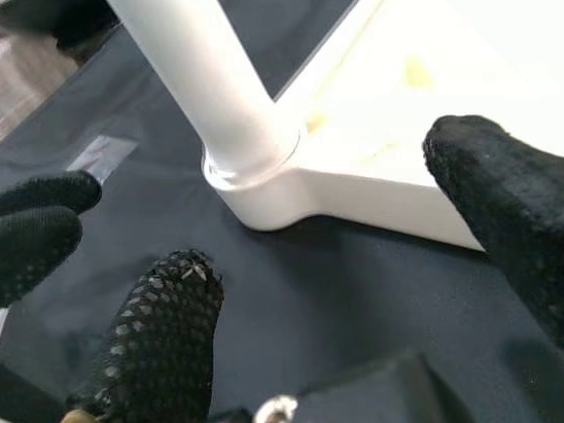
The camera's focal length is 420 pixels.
### nearer the camera? the surface at (295, 255) or the surface at (349, 42)
A: the surface at (295, 255)
B: the surface at (349, 42)
A: the surface at (295, 255)

### How far does the camera sit from the surface at (165, 303)?
A: 0.8 inches
B: 2.1 inches
C: 3.3 inches
D: 1.3 inches
C: 3.3 inches

### Distance of the surface at (298, 135) from the lens?
A: 4.4 inches
B: 2.4 inches
C: 7.9 inches
D: 1.3 inches
C: 7.9 inches

### From where this photo was taken, how far away is the surface at (159, 178)?
A: 11.5 inches
B: 18.2 inches
A: 11.5 inches

### Need the farther of the surface at (288, 216) and the surface at (91, 414) from the camera.
A: the surface at (288, 216)
B: the surface at (91, 414)
A: the surface at (288, 216)

### Next, the distance between the surface at (91, 414) and the surface at (298, 135).
A: 6.1 inches
B: 1.5 inches
C: 3.8 inches
D: 2.4 inches
A: 6.1 inches

